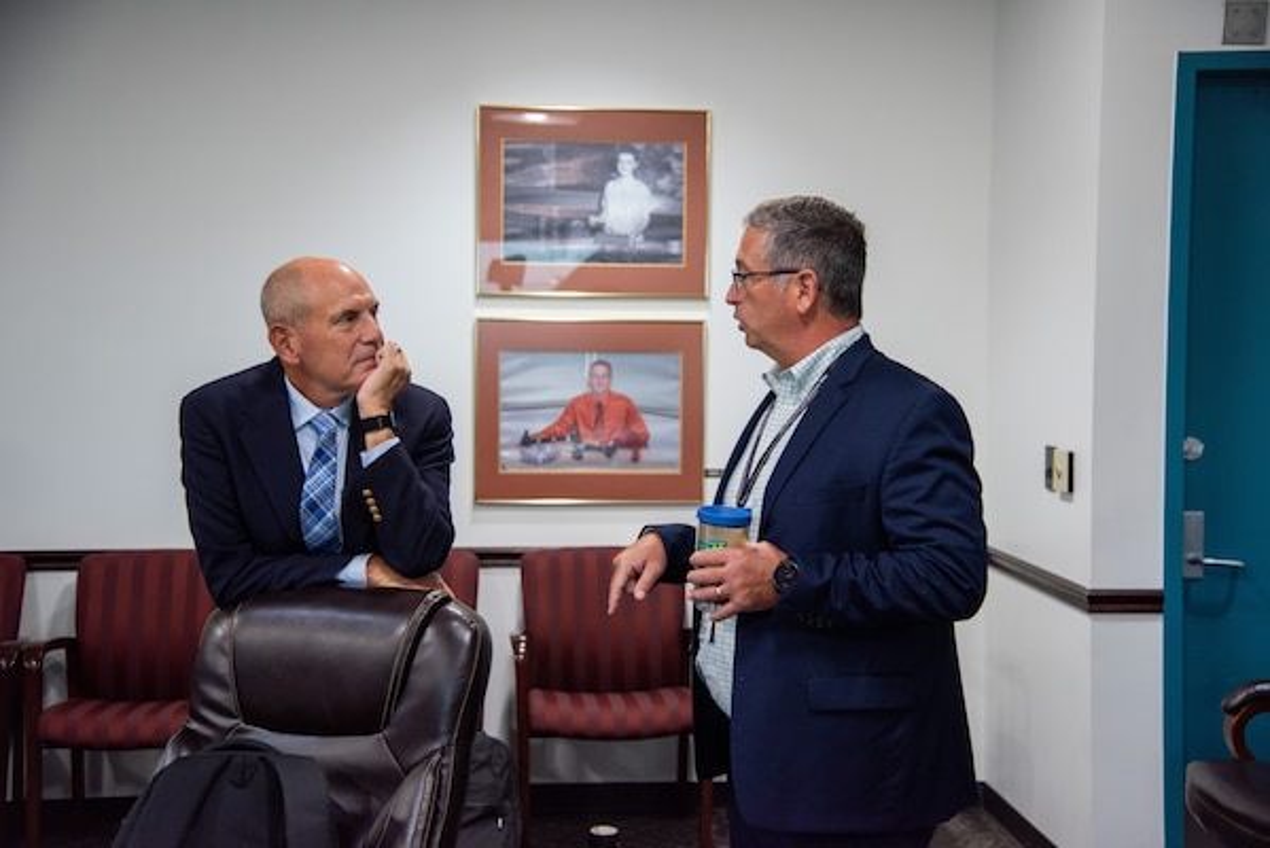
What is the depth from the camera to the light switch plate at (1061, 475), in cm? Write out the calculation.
Opposite edges: (1060, 447), (1060, 496)
Actual size parallel to the image plane: about 14.6 cm
Size in pixels = 496 - 447 = 49 px
Focal length: about 1120 px
Distance = focal length * actual size / size in pixels = 1120 * 14.6 / 49 = 333.7 cm
